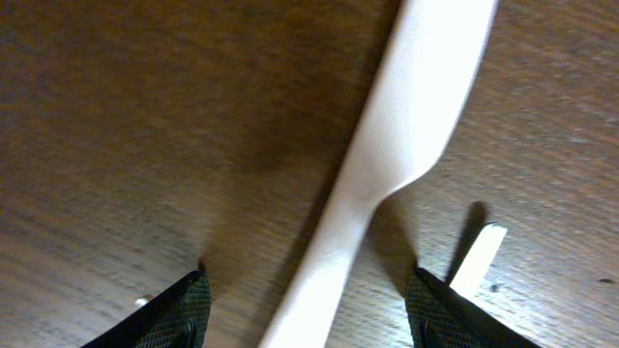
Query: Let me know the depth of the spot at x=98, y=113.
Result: about 8.2 cm
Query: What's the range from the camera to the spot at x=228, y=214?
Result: about 9.1 cm
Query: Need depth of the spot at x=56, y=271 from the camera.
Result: about 9.7 cm
